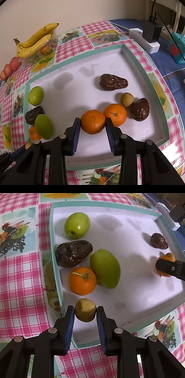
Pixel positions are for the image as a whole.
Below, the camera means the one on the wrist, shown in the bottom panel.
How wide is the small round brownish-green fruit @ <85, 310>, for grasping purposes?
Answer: Side to side, the width of the small round brownish-green fruit @ <85, 310> is about 2.2 centimetres.
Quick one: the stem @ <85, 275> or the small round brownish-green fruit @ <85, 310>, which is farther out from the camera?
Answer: Of the small round brownish-green fruit @ <85, 310> and the stem @ <85, 275>, the one sitting further away is the stem.
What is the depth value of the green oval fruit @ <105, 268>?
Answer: The camera sees the green oval fruit @ <105, 268> at a depth of 13.8 centimetres.
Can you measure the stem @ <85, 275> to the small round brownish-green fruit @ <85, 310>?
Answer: Going straight from the stem @ <85, 275> to the small round brownish-green fruit @ <85, 310> covers 4.3 centimetres.
